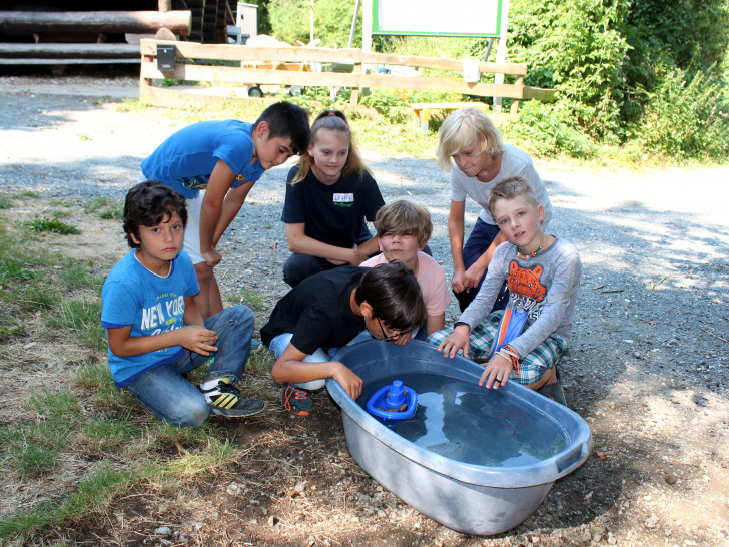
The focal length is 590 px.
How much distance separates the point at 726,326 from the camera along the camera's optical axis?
12.3 feet

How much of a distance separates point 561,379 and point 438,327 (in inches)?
28.7

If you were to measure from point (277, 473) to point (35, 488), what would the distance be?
0.81 m

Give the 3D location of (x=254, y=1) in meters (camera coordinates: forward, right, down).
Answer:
(32.22, -5.95, -14.75)

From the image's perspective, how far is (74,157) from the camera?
6.37m

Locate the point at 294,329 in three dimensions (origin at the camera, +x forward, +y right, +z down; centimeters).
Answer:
(259, -30, 24)

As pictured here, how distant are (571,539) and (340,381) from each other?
0.96 m

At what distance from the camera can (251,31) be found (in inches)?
1079

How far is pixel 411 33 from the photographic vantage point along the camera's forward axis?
32.7 ft

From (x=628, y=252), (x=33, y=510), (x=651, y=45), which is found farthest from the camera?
(x=651, y=45)

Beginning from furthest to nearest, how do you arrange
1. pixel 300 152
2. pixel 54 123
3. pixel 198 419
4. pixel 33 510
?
pixel 54 123 → pixel 300 152 → pixel 198 419 → pixel 33 510

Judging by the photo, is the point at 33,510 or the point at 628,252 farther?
the point at 628,252

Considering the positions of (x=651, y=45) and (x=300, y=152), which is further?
(x=651, y=45)

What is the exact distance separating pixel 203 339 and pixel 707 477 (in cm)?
204

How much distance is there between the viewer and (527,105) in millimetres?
9320

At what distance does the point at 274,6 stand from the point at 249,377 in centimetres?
3312

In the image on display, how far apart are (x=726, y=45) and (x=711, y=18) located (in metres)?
1.14

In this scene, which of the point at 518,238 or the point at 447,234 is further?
the point at 447,234

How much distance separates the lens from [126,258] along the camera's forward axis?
2.30 metres

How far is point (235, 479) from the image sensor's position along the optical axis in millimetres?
2162

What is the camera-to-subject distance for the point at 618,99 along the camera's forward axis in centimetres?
1010

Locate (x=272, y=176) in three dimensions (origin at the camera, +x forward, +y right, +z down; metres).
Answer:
(6.64, -1.02, -1.08)

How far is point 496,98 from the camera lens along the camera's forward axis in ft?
32.2
